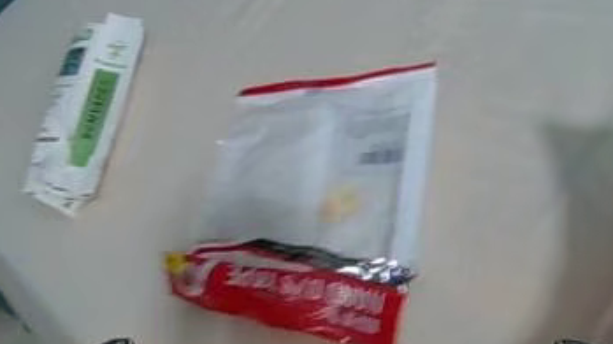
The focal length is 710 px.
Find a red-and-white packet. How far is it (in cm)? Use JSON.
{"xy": [306, 248], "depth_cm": 37.8}
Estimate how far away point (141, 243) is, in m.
0.411
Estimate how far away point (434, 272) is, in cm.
36.4
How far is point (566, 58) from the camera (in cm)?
42.2
